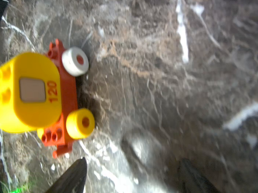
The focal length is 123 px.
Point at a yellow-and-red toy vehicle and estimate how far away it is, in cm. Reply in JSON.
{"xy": [32, 92], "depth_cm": 10.0}
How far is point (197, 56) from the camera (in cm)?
9.9
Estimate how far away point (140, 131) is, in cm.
11.4
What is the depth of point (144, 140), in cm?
11.2
